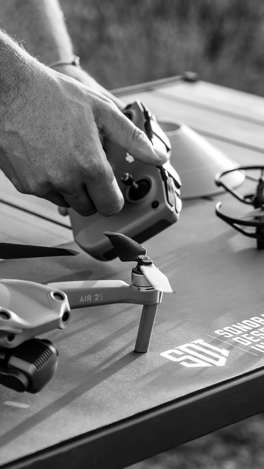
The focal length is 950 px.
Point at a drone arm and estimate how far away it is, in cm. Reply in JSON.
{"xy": [104, 293], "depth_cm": 67.4}
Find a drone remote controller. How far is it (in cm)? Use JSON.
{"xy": [136, 192], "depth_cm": 82.5}
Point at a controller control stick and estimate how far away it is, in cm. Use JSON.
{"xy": [135, 186], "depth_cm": 82.1}
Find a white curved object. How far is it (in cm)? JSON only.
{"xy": [198, 161], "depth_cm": 98.3}
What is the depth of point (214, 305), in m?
0.74
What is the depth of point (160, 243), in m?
0.86
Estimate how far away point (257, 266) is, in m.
0.81
